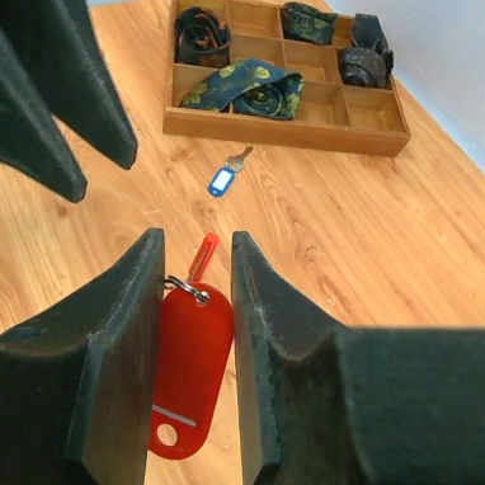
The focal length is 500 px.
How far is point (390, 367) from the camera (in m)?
0.03
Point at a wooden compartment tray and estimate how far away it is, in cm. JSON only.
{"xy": [340, 117], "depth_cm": 72.7}
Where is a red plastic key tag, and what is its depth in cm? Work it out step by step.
Location: (196, 334)
Edges: (184, 457), (201, 283)
Apparent size = √((201 − 184)² + (457 − 283)²) = 175 px
Real size ≈ 4.7 cm
Depth = focal length × real size ÷ apparent size = 500 × 4.7 ÷ 175 = 13.4 cm
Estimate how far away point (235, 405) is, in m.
0.49
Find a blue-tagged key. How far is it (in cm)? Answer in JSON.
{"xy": [225, 175], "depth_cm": 65.0}
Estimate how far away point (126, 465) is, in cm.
8.7
